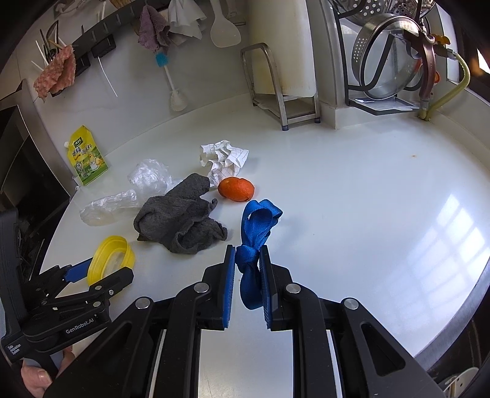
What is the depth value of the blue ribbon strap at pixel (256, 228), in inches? about 4.8in
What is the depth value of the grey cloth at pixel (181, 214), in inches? about 7.4in
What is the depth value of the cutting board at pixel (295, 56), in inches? about 7.2in
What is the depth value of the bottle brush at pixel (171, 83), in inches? about 15.1in
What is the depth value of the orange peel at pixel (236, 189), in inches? about 8.1in
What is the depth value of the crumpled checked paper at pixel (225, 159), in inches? about 9.0in
